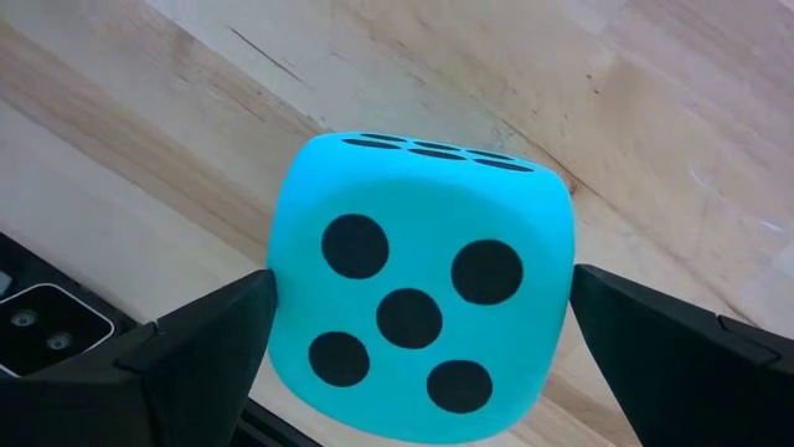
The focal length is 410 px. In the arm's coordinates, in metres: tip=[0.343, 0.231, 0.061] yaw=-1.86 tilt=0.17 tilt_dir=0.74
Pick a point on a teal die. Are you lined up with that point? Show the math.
Teal die: pixel (422, 324)
Spot straight below the gripper: (435, 290)
Offset right in the image ≈ -0.003 m
Offset up in the image ≈ -0.008 m
Image right, in the arm's axes = (cos(yaw), sin(yaw)) = (cos(-1.86), sin(-1.86)) = (-0.285, -0.958)
Image up, in the arm's axes = (-sin(yaw), cos(yaw)) = (0.958, -0.285)
Move = offset right * image right + offset up * image up = -0.003 * (-0.285, -0.958) + (-0.008) * (0.958, -0.285) = (-0.007, 0.005) m
New position = tip + move = (0.343, 0.231) + (-0.007, 0.005) = (0.336, 0.236) m
Length of the move = sqrt((-0.007)^2 + 0.005^2) = 0.009 m
Lined up (within 0.02 m)? 0.009 < 0.02, so yes
